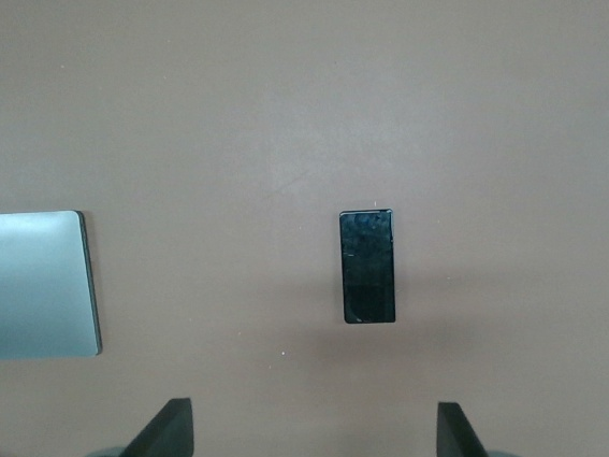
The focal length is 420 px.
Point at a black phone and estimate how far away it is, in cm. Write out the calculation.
Position in the image: (366, 230)
Endpoints: (366, 211), (369, 322)
Apparent size = √((369 − 366)² + (322 − 211)²) = 111 px
Actual size ≈ 15.6 cm
Depth = focal length × actual size / apparent size = 420 × 15.6 / 111 = 59.0 cm
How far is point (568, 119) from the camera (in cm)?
54.8
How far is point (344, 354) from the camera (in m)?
0.601
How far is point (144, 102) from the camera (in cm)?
55.9
